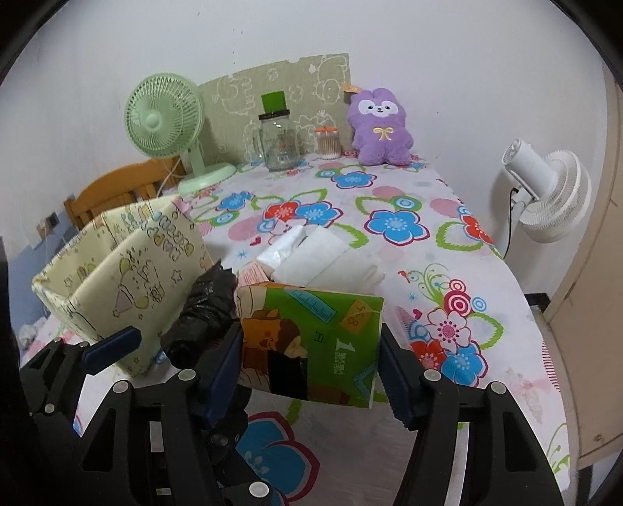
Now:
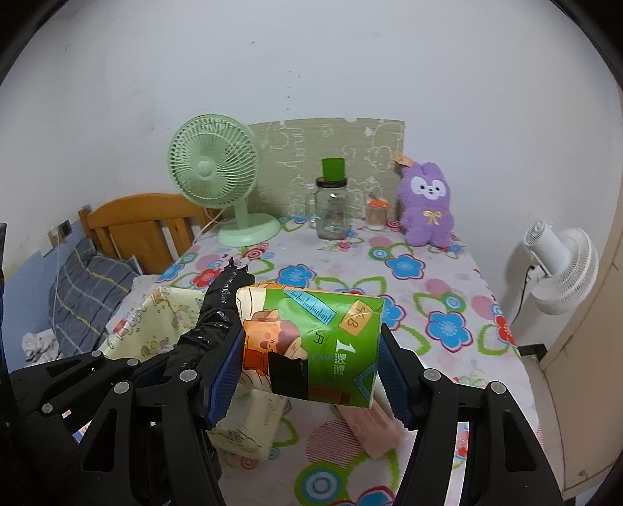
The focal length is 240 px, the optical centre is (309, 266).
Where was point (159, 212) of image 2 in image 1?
[131, 183]
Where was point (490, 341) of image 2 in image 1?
[454, 236]
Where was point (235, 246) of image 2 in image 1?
[190, 192]
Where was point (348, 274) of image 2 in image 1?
[288, 191]
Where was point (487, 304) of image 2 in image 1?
[451, 205]
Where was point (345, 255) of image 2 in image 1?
[291, 178]
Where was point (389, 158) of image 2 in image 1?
[337, 90]
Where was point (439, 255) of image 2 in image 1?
[396, 170]
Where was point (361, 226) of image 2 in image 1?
[315, 158]
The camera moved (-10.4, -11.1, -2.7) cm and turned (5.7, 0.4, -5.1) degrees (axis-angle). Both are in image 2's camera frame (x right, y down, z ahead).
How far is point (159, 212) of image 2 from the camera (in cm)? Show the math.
Match in image 1: (131, 183)
Lens distortion: too large to triangulate
Estimated depth: about 74.8 cm
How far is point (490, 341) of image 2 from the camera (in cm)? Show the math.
Match in image 1: (454, 236)
Lens distortion: too large to triangulate
Estimated depth: about 28.1 cm
